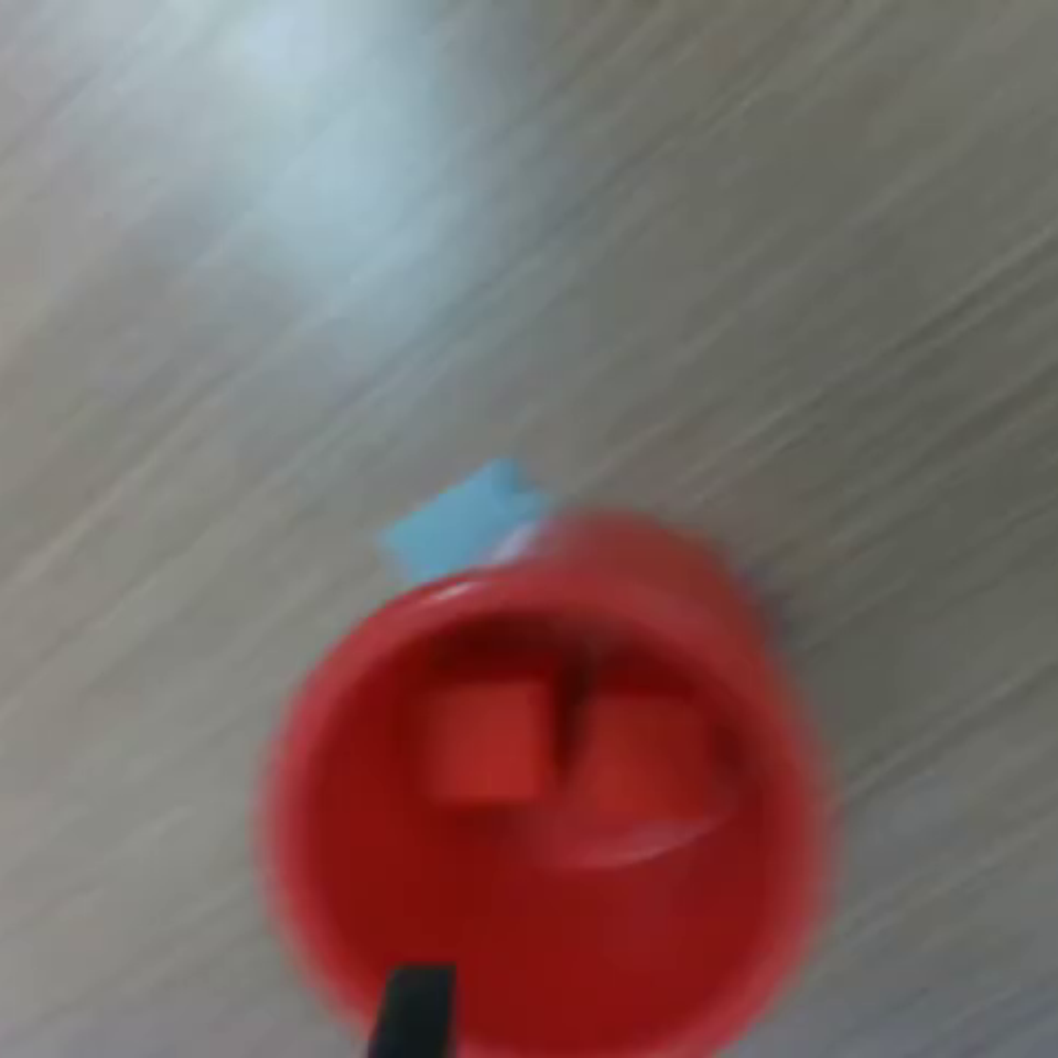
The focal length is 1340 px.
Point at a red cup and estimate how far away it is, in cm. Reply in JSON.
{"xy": [646, 953], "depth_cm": 26.1}
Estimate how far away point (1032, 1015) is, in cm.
29.9
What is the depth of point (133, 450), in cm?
29.7
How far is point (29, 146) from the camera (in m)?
0.28
